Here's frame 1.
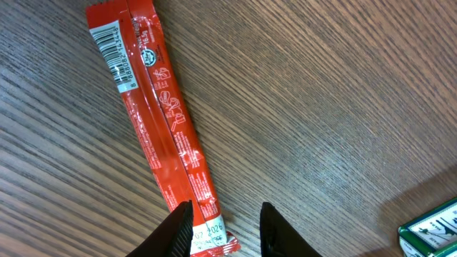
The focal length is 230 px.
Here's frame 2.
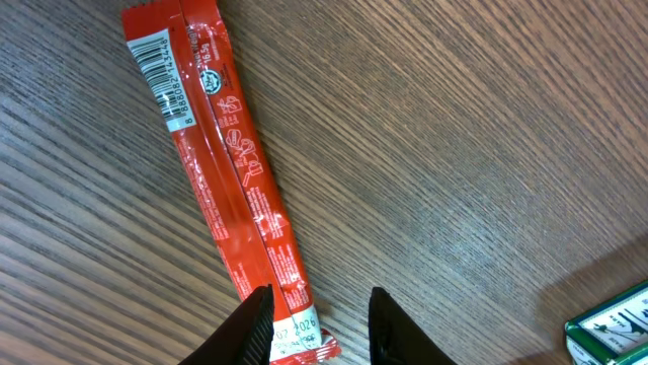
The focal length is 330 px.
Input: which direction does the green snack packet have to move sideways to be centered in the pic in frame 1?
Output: left
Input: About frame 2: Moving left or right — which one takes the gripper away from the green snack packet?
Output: left
